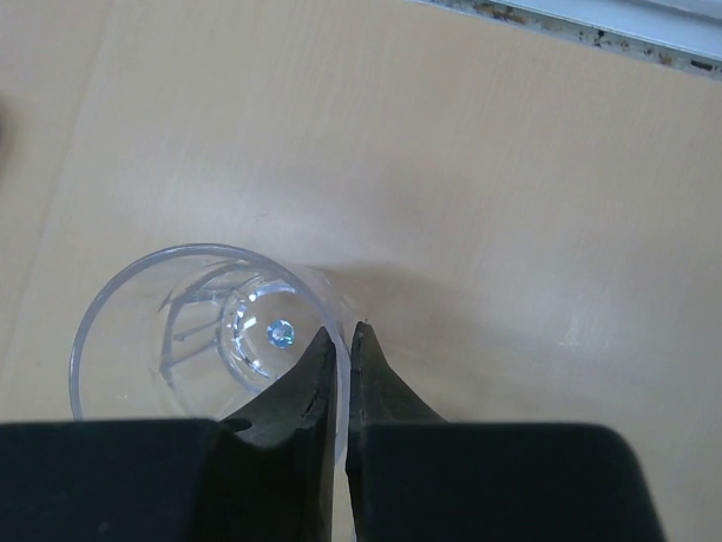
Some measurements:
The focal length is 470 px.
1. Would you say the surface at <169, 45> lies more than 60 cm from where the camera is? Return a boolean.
False
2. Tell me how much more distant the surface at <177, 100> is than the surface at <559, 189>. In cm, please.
4.0
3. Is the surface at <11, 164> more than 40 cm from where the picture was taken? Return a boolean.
False
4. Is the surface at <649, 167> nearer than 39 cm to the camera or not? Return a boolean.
True
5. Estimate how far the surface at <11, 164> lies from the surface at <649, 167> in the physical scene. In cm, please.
34.8
